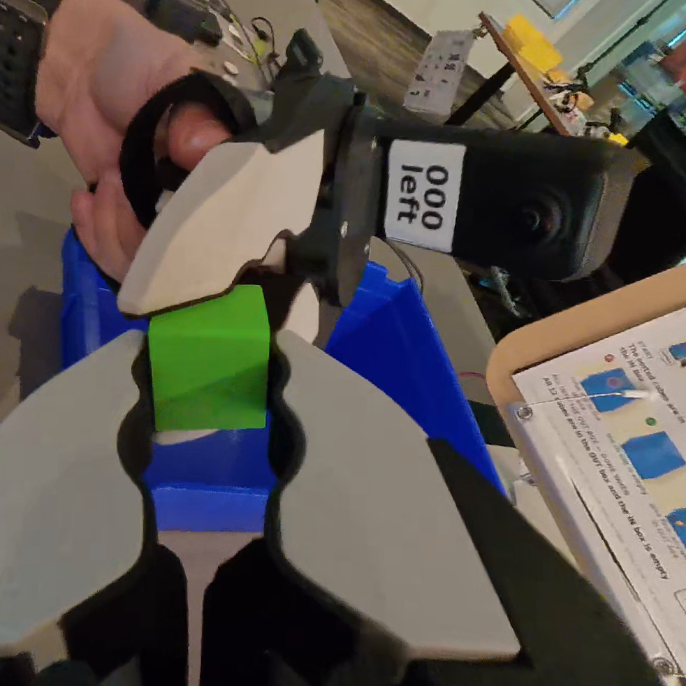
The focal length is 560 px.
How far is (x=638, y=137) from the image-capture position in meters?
2.132

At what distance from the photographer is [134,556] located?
67mm

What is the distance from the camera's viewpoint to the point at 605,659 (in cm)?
6.9

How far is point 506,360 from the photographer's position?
542 millimetres

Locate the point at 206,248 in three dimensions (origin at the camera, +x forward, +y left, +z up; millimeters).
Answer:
(124, 32, 21)

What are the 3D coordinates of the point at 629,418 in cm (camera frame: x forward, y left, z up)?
(50.6, -21.3, -6.2)

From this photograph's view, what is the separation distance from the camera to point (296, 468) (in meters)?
0.088

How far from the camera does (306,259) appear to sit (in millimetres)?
206

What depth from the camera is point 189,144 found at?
15.5 cm

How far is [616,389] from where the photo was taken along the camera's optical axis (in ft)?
1.692

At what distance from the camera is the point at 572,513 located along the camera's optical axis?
1.529 feet

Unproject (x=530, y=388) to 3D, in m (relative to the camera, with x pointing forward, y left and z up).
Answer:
(0.526, -0.148, -0.040)
